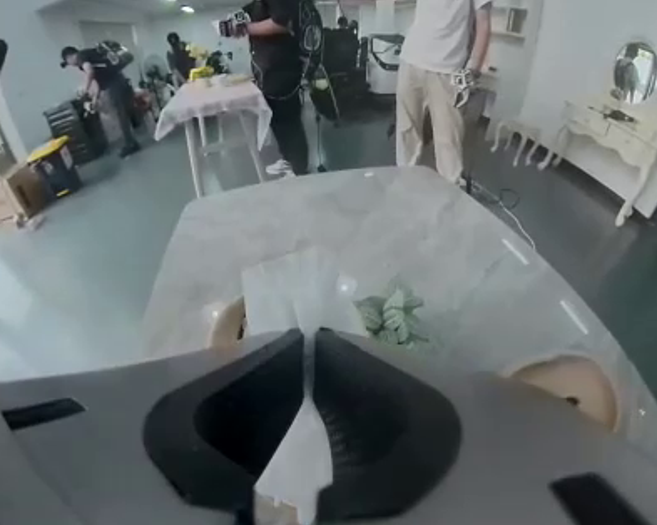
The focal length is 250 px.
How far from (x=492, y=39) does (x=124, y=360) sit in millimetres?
4438

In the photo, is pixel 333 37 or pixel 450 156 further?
pixel 333 37

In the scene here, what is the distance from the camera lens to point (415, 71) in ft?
3.660

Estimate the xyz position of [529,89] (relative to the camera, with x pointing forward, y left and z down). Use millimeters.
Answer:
(2074, -2429, -1859)

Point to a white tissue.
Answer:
(296, 448)

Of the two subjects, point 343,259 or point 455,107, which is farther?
point 455,107

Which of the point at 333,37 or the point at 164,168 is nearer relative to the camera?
the point at 164,168

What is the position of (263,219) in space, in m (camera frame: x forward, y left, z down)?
(0.472, 0.126, -0.080)

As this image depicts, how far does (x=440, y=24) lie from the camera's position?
33.34 inches

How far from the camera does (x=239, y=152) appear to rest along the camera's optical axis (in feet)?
7.392

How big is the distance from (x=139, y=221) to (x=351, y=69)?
320.2 centimetres

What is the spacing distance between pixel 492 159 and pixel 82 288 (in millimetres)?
3583

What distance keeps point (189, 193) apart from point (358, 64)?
9.603 feet

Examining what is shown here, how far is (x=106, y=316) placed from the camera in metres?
1.101

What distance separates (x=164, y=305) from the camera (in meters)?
0.342

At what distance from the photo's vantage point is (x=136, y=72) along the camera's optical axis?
10.885 feet

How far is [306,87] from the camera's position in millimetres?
1281

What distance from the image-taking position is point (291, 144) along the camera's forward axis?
5.057 feet
